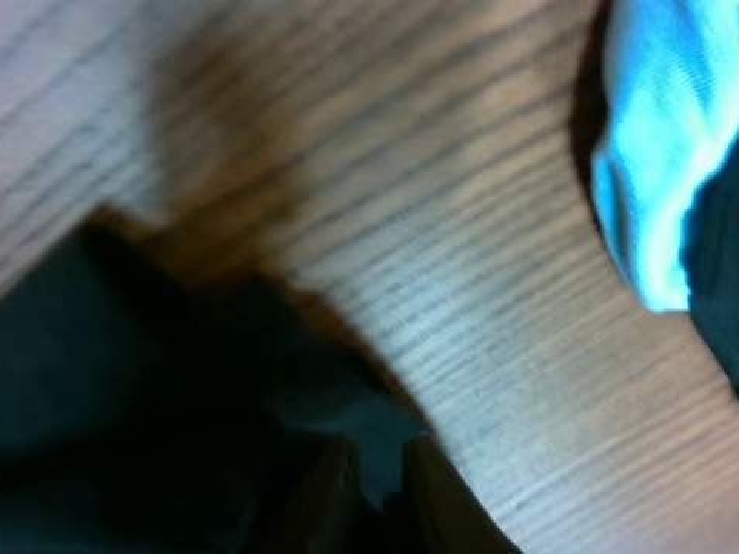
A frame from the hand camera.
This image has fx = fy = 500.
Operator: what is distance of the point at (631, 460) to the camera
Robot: 19.9 centimeters
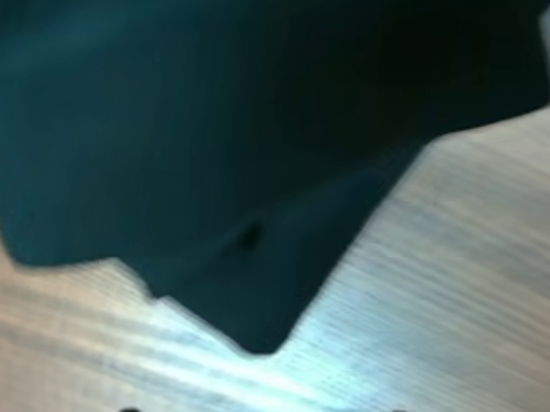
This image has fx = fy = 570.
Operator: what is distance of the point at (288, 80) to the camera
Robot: 19.7 centimeters
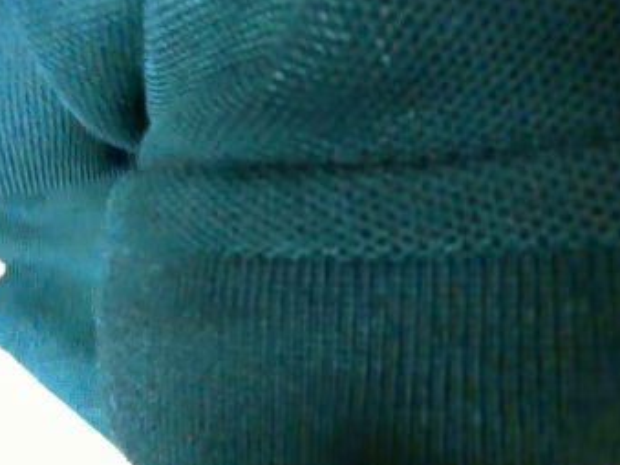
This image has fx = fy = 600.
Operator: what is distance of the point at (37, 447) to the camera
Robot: 18.0 centimeters
